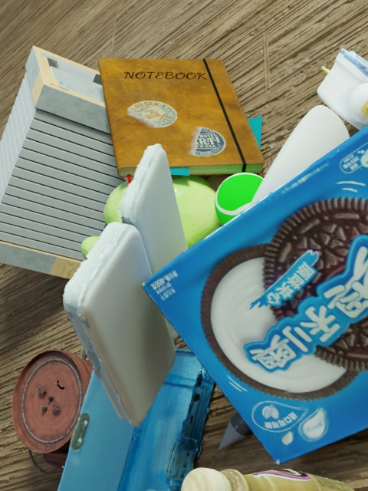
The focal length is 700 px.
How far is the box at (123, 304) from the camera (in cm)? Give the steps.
Edges: (158, 144), (128, 423)
Real span ≈ 25.3 cm
Span in the image = √((158 - 128)² + (423 - 144)²) = 281 px
Depth = focal length × real span / span in the image = 700 × 25.3 / 281 = 63.0 cm
